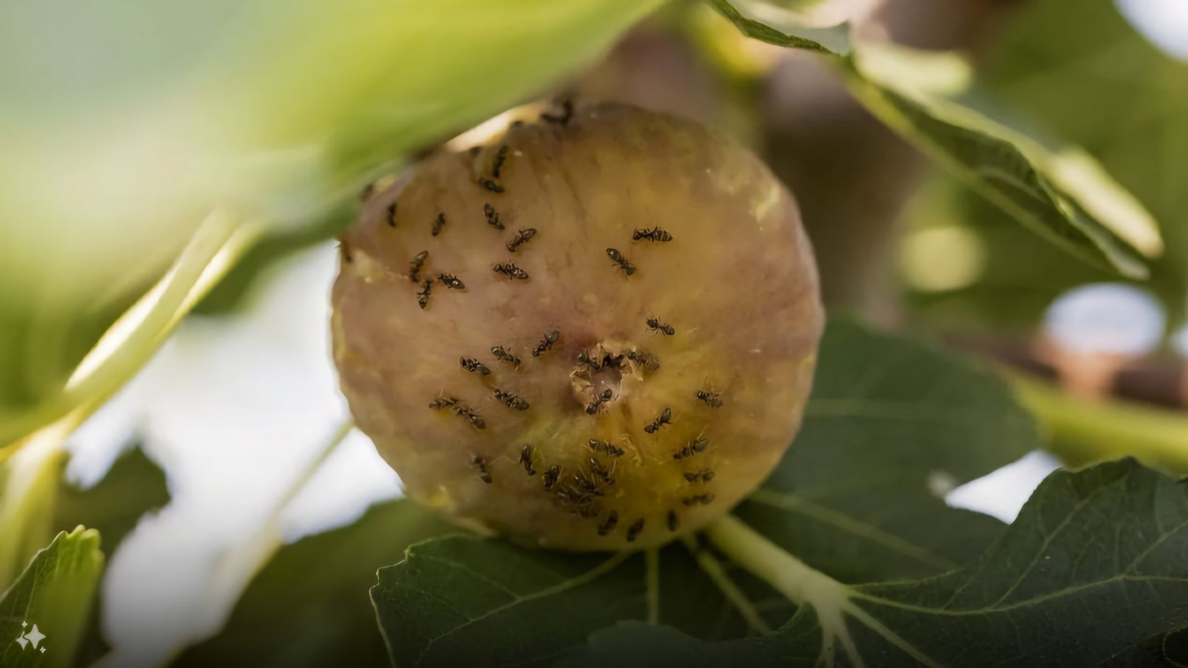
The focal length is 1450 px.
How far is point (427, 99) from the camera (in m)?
0.12
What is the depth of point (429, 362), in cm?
13.4
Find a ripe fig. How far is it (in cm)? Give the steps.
Position in the image: (582, 329)
Edges: (336, 354), (817, 301)
Size in pixels = sqrt((817 - 336)^2 + (354 - 301)^2) = 484 px
Physical size ≈ 4.5 cm
Distance = focal length * physical size / size in pixels = 1450 * 4.5 / 484 = 13.5 cm
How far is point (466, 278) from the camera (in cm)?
13.3
